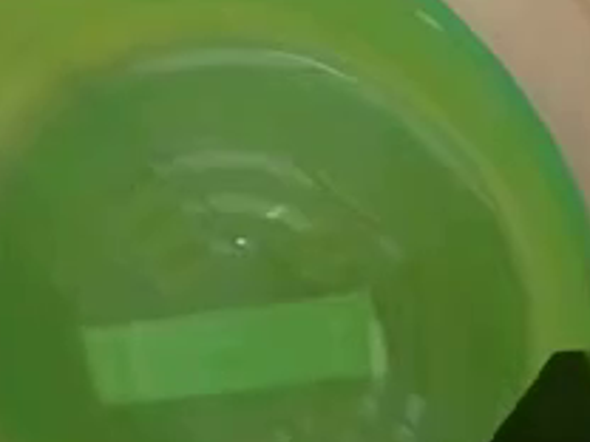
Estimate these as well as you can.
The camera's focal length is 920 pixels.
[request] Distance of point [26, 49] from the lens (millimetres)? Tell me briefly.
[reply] Roughly 143mm.
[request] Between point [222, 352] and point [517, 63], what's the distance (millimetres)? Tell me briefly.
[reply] Straight line: 65mm.
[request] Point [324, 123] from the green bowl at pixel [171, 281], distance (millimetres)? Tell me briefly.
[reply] My estimate is 35mm.
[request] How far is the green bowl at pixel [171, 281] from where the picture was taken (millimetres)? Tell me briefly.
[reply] The green bowl at pixel [171, 281] sits about 153mm away.
